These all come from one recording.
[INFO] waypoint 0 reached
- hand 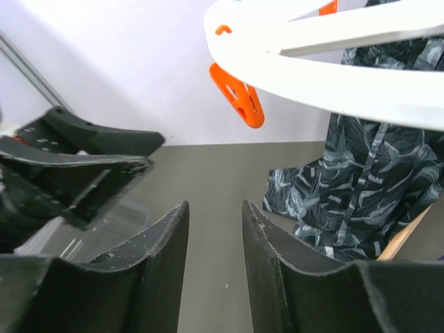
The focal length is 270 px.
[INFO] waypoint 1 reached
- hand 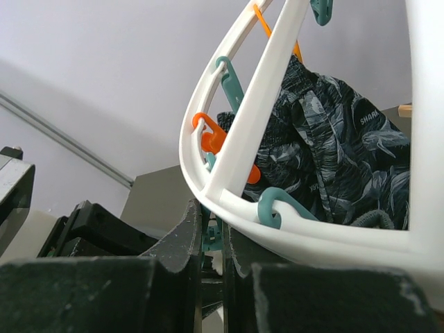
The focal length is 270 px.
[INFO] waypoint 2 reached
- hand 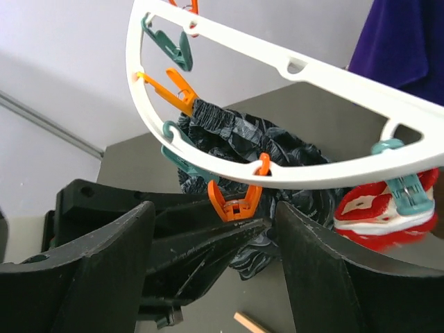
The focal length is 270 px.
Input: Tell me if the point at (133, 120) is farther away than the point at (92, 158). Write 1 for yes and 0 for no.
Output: 0
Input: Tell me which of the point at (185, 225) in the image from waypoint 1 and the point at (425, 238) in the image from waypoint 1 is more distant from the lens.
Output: the point at (185, 225) in the image from waypoint 1
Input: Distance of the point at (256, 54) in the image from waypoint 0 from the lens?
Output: about 0.116 m
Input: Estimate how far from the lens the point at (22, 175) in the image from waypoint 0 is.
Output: about 0.210 m
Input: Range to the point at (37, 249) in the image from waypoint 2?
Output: about 0.151 m
